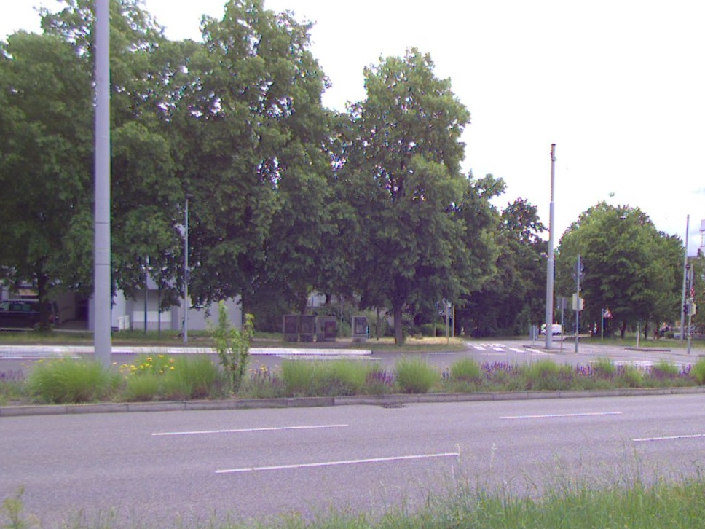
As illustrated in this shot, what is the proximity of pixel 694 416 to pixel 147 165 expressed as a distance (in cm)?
2374

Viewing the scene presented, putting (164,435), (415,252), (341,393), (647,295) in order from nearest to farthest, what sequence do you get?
(164,435) < (341,393) < (415,252) < (647,295)

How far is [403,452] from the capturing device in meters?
8.18

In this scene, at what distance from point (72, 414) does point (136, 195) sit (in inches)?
844

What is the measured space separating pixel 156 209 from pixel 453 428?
22074mm

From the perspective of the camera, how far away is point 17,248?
32.6 metres

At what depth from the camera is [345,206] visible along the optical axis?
33.4 meters

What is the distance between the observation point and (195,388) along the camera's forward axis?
1425cm

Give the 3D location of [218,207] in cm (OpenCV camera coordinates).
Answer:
(-581, -235, 3223)

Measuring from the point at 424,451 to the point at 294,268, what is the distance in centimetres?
2543

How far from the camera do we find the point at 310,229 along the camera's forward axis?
32.4 metres

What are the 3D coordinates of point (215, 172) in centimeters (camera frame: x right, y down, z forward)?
(-596, -384, 3244)

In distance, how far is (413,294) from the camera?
35.1m

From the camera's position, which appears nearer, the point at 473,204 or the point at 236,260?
the point at 236,260

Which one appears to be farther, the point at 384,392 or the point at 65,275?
the point at 65,275

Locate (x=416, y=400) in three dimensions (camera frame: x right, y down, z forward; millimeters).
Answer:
(1364, 2752, 14876)

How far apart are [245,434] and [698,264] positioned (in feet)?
183

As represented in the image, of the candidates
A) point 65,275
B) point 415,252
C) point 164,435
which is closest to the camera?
point 164,435

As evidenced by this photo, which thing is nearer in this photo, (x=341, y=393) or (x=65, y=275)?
(x=341, y=393)

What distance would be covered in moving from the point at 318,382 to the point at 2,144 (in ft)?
67.3

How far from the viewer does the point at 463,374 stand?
1671 cm

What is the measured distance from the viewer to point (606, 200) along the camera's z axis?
246 feet

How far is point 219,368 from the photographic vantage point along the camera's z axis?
1476 cm
